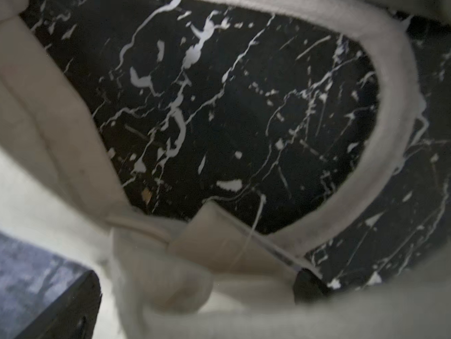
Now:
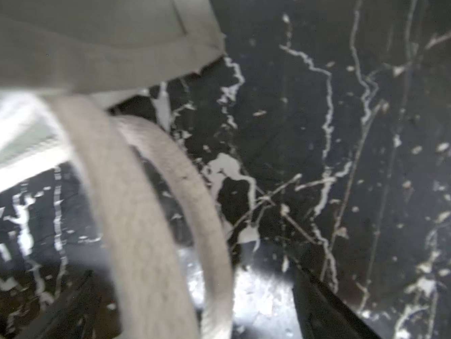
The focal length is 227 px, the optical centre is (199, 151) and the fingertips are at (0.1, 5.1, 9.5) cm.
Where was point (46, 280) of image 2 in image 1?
[188, 100]
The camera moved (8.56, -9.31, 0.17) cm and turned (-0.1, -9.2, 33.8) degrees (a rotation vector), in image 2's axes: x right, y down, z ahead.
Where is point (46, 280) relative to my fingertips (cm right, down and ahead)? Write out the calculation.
Match in image 1: (188, 100)
Lens distortion: small
Corrected for the turn = (188, 100) rotated by (0.1, 9.2, -33.8) degrees = (196, 104)
Parallax in y = 104 - 280 = -176 px
Pixels from centre = 104 - 151 = -47 px
Depth = (focal length * move down - pixels from centre * move ahead) / parallax = (227 * (-9.31) - (-47) * 0.17) / (-176) = (-2113.37 - (-7.99)) / (-176) = -2105.38 / (-176) = 12.0 cm
Right of the camera: about -8.1 cm
Down from the camera: about 6.4 cm
From the fingertips = (right, down, depth) - fingertips = (-8.1, 6.4, 12.0) - (0.1, 5.1, 9.5) = (-8.2, 1.3, 2.5) cm
Between the fingers? no
